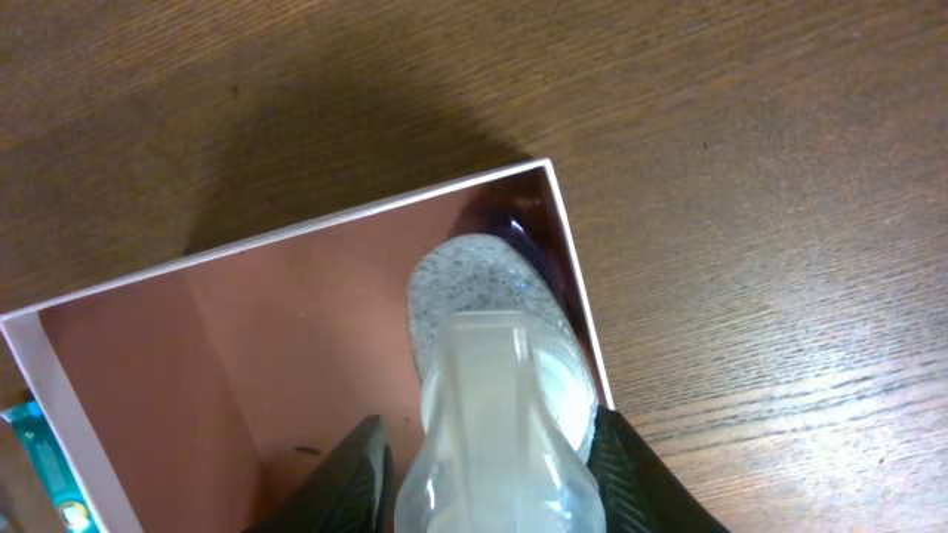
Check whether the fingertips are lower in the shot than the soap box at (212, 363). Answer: Yes.
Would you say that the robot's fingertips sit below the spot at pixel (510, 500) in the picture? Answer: No.
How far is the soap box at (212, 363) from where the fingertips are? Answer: The fingertips are 211 mm from the soap box at (212, 363).
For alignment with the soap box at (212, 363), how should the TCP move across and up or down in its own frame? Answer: To line the gripper up with the soap box at (212, 363) in its own frame, it should move 138 mm left and 82 mm down.
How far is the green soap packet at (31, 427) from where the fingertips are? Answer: The fingertips are 310 mm from the green soap packet at (31, 427).
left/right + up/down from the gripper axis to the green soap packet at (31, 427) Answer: The in-plane displacement from the gripper axis to the green soap packet at (31, 427) amounts to 250 mm left and 125 mm down.
